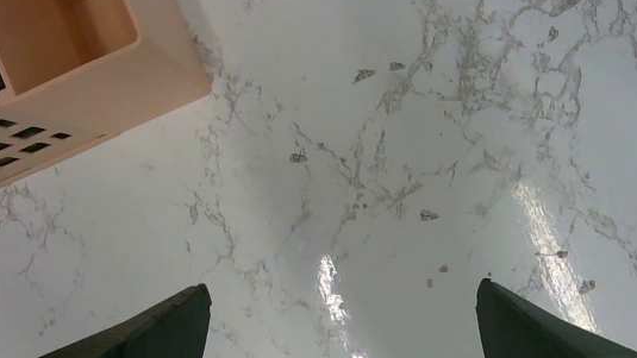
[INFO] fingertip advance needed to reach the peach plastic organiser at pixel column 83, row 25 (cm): 19.6
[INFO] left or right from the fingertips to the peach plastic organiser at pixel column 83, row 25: left
